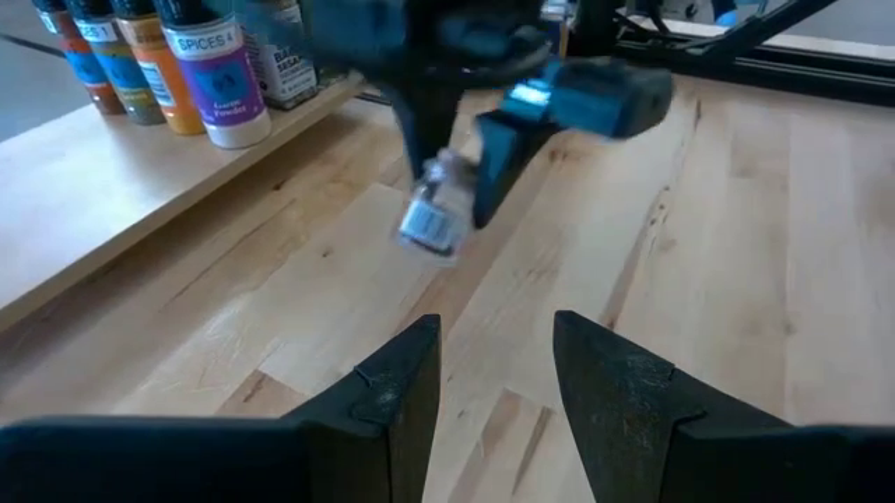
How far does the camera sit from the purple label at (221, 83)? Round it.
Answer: about 31 cm
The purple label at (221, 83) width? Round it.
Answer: about 4 cm
